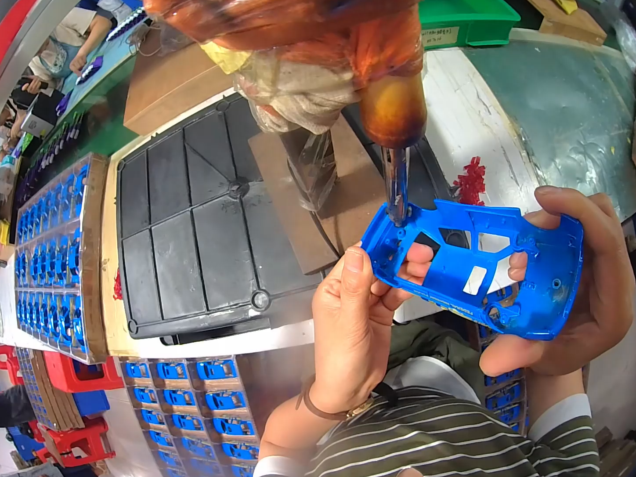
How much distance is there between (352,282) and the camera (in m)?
0.16

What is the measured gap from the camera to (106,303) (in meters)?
0.41

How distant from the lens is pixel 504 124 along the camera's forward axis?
312 mm

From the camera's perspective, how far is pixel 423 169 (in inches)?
9.66

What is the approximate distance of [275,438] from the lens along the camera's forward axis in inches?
10.95

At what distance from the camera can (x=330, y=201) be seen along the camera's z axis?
0.24 metres

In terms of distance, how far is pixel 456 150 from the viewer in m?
0.32

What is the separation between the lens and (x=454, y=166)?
1.050 ft
